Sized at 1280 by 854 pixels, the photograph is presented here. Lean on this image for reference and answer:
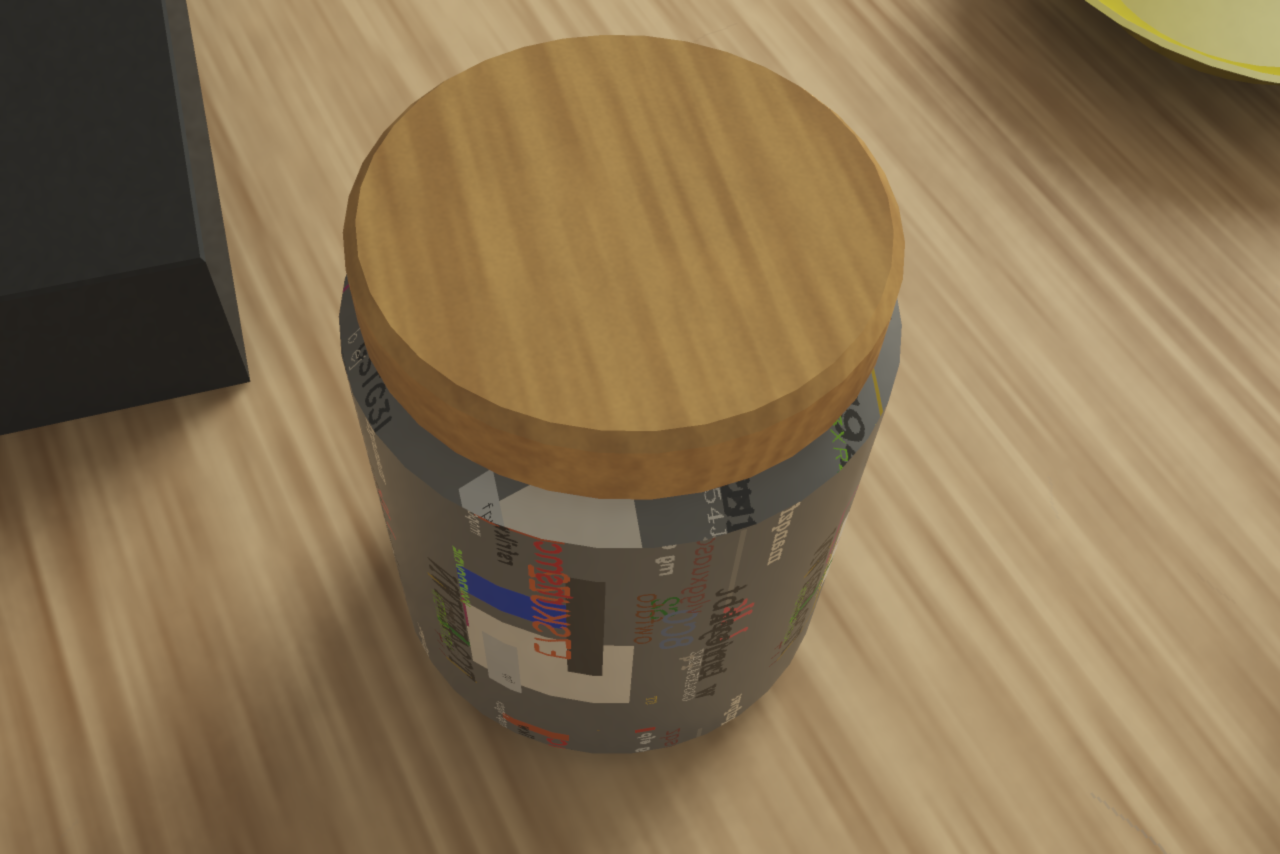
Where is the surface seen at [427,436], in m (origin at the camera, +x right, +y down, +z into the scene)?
(-0.029, 0.001, 0.169)

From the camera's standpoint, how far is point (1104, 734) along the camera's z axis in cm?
24.4

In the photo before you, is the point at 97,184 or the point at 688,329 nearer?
the point at 688,329

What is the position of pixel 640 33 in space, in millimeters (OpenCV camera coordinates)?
(0, -113, 357)

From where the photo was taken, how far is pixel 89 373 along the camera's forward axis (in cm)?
26.4

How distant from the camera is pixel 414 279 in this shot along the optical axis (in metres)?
0.164

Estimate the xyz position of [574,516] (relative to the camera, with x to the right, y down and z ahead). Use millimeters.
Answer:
(-9, 12, 165)

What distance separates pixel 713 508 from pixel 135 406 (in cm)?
16.6

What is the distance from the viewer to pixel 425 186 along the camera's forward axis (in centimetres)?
17.4

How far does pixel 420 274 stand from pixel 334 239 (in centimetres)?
15.3

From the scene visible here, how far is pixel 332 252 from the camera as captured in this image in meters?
0.306

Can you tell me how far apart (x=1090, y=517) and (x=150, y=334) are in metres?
0.205

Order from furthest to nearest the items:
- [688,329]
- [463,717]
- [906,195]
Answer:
[906,195] > [463,717] > [688,329]

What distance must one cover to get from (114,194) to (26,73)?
0.045 metres

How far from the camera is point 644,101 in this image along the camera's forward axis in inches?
7.29

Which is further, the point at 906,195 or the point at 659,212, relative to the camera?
the point at 906,195

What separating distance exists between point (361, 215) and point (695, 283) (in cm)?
4.7

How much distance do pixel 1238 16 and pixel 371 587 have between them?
298 millimetres

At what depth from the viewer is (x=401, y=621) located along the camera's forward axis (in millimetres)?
252

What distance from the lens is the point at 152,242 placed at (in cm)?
25.0

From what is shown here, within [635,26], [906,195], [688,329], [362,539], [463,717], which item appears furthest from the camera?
[635,26]

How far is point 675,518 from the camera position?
0.543 feet
